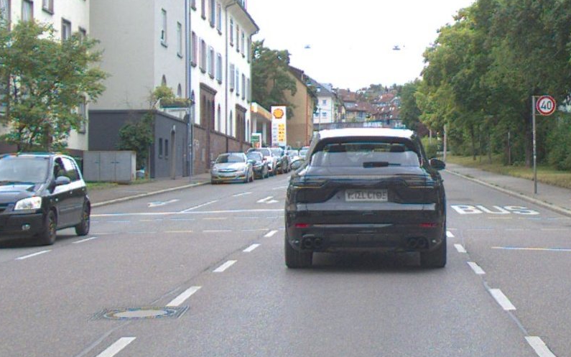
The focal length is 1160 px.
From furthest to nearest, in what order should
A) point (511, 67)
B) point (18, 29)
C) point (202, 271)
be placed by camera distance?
1. point (511, 67)
2. point (18, 29)
3. point (202, 271)

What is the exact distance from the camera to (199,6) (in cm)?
6785

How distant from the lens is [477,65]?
58.3 metres

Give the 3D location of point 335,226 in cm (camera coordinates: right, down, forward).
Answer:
(57, 52, 1329)

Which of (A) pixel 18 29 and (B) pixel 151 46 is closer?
(A) pixel 18 29

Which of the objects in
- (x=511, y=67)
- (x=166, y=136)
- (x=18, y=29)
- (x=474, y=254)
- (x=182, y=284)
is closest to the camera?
(x=182, y=284)

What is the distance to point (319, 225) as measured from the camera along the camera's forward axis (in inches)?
522

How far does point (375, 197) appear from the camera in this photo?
13.2 metres

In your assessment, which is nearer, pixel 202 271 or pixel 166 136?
pixel 202 271

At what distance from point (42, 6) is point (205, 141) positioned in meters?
23.3

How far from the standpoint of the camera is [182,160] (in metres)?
61.3

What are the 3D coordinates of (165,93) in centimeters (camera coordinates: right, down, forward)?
(-533, -363, 5268)

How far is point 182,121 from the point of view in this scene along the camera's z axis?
202ft

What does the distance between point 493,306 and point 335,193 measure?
3066mm

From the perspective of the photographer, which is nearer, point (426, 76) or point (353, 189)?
point (353, 189)

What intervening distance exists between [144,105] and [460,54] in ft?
75.6

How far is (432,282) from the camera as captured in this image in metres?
12.6

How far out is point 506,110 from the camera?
58.3 metres

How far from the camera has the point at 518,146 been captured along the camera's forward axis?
7105 centimetres

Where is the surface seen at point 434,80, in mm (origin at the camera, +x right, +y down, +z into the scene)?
(9427, -5924, 73103)

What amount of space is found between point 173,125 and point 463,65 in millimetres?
20017

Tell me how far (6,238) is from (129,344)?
10555mm

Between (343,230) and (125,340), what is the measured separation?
4512mm
